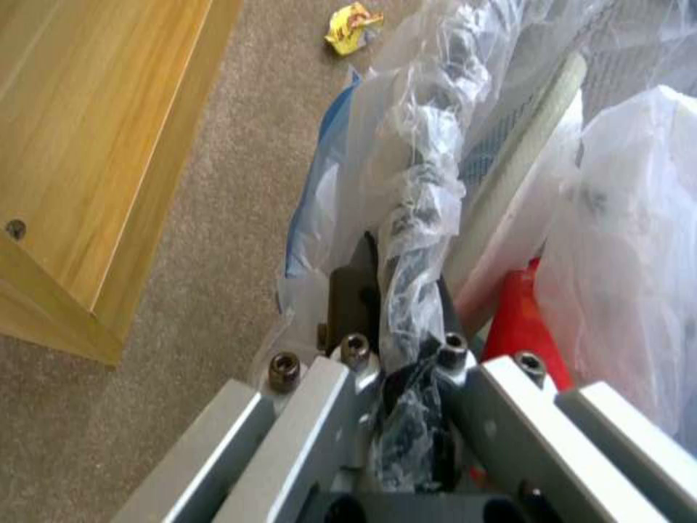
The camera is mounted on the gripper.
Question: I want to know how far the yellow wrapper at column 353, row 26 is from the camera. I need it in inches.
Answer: Close to 23.3 in.

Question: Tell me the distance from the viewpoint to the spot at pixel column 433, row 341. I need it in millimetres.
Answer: Maybe 101 mm.

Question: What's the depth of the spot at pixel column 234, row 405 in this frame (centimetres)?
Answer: That's 8.3 cm.

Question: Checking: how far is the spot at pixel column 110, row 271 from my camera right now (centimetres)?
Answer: Close to 29.8 cm.

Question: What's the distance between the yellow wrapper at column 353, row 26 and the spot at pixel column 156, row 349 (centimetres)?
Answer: They're about 47.6 cm apart.

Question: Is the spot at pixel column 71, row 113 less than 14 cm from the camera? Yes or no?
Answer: No.

